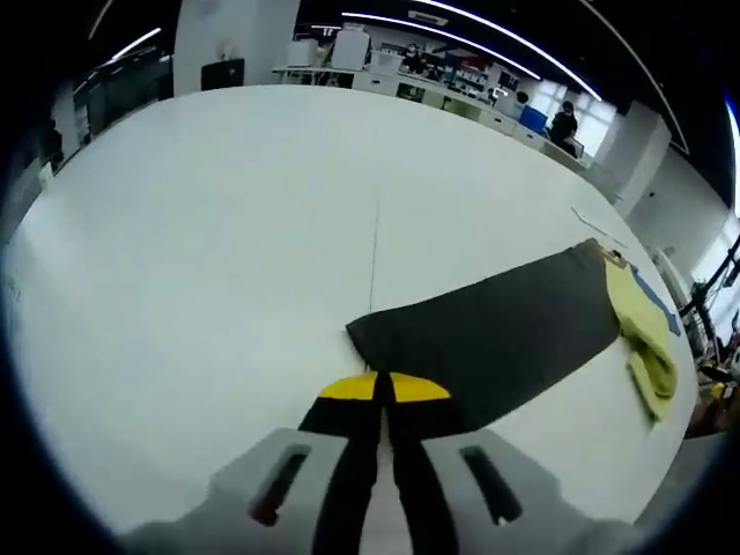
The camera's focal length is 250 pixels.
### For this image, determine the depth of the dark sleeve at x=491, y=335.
162 millimeters

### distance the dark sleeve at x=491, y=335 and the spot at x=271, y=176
282 millimeters

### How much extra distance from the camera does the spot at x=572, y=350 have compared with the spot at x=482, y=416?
44 millimeters

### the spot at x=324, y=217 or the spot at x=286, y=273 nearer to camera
the spot at x=286, y=273

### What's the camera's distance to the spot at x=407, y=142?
391 millimeters

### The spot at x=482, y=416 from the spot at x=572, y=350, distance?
126 millimeters

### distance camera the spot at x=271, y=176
254 millimeters

